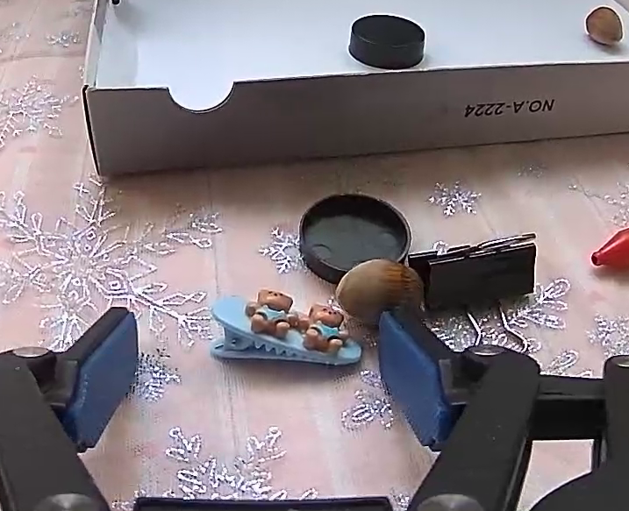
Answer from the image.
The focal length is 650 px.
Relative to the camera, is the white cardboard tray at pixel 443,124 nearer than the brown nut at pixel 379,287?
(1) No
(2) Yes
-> 1
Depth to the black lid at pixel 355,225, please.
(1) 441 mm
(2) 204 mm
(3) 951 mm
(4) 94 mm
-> 2
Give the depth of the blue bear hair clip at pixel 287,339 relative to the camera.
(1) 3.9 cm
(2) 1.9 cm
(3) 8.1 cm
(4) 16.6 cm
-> 4
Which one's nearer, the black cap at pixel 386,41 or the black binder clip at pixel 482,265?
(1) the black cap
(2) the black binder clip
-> 2
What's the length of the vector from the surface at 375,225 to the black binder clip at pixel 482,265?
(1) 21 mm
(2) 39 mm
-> 2
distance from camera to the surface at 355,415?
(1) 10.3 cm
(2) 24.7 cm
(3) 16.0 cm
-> 3
